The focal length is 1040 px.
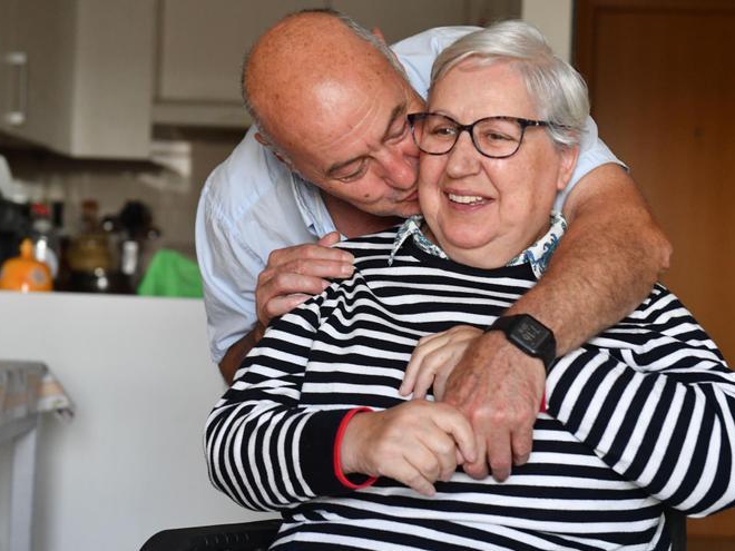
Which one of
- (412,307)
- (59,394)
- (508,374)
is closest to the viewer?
(508,374)

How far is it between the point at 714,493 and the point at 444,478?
0.30 m

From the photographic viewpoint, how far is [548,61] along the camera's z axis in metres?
1.29

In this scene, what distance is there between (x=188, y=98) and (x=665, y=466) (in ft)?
10.8

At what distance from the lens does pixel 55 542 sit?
2682 millimetres

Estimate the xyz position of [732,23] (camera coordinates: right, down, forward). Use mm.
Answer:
(1545, -1067, 4465)

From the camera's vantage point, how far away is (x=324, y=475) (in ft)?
3.75

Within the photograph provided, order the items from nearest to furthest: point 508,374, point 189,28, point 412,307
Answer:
1. point 508,374
2. point 412,307
3. point 189,28

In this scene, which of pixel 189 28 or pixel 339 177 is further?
pixel 189 28

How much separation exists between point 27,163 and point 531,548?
371cm

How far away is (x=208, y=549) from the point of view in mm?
1320

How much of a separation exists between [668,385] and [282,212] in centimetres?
73

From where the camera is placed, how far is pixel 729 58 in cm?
448

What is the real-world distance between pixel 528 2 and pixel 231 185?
1.10 metres

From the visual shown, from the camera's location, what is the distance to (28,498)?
2.44m

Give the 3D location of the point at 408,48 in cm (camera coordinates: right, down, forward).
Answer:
(7, -37, 169)

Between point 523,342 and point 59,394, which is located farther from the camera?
point 59,394

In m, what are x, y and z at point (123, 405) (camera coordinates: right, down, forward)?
(-0.63, 0.33, 2.65)

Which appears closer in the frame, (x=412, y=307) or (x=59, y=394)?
(x=412, y=307)

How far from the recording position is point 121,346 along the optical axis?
2637 mm

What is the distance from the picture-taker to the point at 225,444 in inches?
48.6

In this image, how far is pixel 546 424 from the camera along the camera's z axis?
46.3 inches

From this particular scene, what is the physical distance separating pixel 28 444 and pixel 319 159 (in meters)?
1.41
